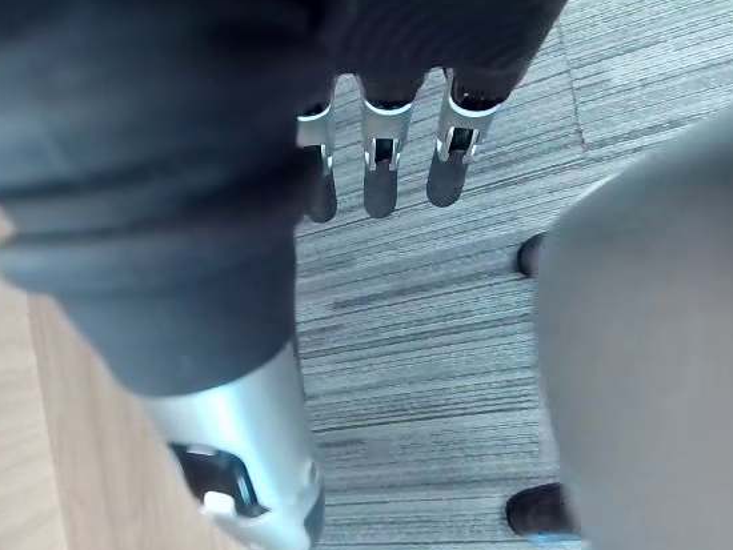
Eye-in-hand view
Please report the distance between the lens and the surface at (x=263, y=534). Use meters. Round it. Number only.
0.07
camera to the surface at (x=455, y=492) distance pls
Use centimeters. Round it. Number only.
57
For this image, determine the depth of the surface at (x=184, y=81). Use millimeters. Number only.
38
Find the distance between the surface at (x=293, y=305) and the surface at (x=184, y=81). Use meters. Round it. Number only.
0.04
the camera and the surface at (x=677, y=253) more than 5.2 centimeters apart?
Yes.
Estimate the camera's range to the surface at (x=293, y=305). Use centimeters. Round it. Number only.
7
